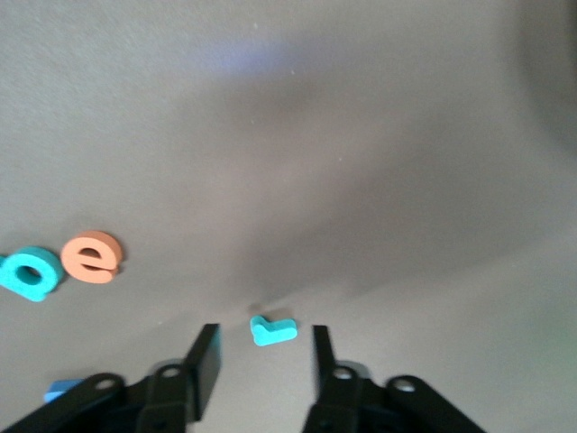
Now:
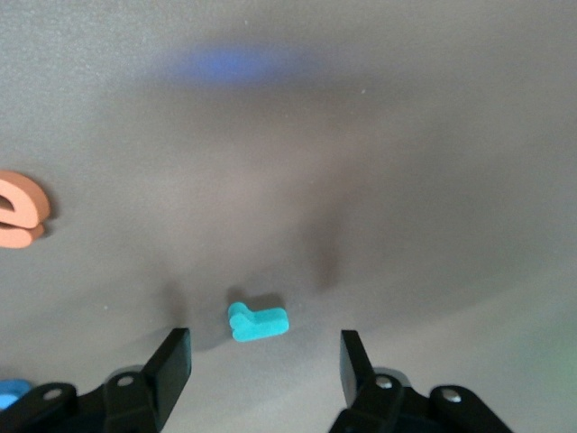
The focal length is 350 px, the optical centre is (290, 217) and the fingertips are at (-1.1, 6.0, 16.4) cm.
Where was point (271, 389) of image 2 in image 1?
[287, 383]
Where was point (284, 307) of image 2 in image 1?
[293, 318]
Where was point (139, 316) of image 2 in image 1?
[184, 328]
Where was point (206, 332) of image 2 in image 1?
[234, 338]
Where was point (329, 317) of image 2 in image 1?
[330, 322]
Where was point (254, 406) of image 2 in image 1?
[274, 397]
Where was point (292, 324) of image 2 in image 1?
[300, 330]
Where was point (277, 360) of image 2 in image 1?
[290, 360]
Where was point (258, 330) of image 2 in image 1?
[273, 336]
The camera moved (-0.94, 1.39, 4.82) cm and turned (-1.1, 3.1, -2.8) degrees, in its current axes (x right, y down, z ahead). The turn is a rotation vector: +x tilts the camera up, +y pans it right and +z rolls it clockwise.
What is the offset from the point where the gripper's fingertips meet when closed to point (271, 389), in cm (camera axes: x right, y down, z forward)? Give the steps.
In image 1: (287, 383)
Lens distortion: small
Without the rotation = (287, 383) rotated by (1.1, -3.1, 2.8) degrees = (260, 374)
Shift in y = 374 - 389 = -15 px
Pixels from centre = 374 - 217 = 157 px
Depth = (focal length × move down - pixels from centre × move ahead) / shift = (350 × 1.39 - 157 × 4.82) / (-15) = (486.5 - 756.74) / (-15) = -270.24 / (-15) = 18.0 cm
Right of the camera = (x - centre x) × depth / focal length = (271 - 290) × 18.0 / 350 = -1.0 cm
Down from the camera = (y - centre y) × depth / focal length = (389 - 217) × 18.0 / 350 = 8.8 cm
Offset = (right, down, depth) - fingertips = (-1.0, 8.8, 18.0) - (-1.1, 6.0, 16.4) = (0.1, 2.8, 1.6) cm
Between the fingers? no
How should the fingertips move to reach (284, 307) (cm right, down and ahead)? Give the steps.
In image 1: (293, 318)
Lens distortion: small
Without the rotation = (293, 318) rotated by (1.1, -3.1, 2.8) degrees = (269, 310)
Shift in x = 269 - 284 = -15 px
Pixels from centre = 269 - 290 = -21 px
Depth = (focal length × move right - pixels from centre × move ahead) / shift = (350 × (-0.94) - (-21) × 4.82) / (-15) = (-329 - (-101.22)) / (-15) = -227.78 / (-15) = 15.2 cm
Right of the camera = (x - centre x) × depth / focal length = (284 - 290) × 15.2 / 350 = -0.3 cm
Down from the camera = (y - centre y) × depth / focal length = (307 - 217) × 15.2 / 350 = 3.9 cm
Offset = (right, down, depth) - fingertips = (-0.3, 3.9, 15.2) - (-1.1, 6.0, 16.4) = (0.8, -2.1, -1.2) cm
Between the fingers? no
